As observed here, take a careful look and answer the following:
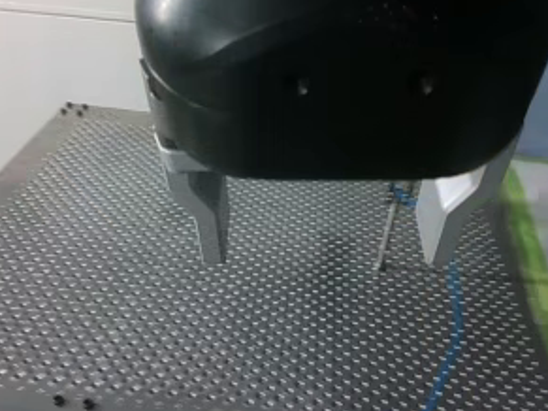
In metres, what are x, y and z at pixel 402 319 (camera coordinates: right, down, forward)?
(0.158, 0.141, 0.700)

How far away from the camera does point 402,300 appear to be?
2.390 ft

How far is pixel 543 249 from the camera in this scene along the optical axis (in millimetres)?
850

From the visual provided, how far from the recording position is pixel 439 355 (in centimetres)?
65.7

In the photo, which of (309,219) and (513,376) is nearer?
(513,376)

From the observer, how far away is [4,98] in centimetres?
163.9

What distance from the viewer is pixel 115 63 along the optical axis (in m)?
1.547

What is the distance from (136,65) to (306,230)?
35.91 inches

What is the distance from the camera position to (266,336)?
65.9cm

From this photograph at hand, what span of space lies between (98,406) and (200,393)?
101 millimetres

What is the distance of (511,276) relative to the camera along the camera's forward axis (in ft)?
2.583

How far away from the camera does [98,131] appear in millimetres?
1045

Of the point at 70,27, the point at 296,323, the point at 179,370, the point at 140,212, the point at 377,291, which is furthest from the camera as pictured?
the point at 70,27

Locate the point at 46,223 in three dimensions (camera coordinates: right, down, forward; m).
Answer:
(-0.319, 0.025, 0.807)

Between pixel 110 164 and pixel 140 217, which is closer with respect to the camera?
pixel 140 217

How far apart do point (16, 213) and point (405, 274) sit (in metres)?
0.552

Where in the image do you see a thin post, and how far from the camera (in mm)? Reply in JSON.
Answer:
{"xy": [386, 240], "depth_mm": 758}

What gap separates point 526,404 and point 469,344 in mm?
91

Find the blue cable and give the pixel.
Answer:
(451,347)
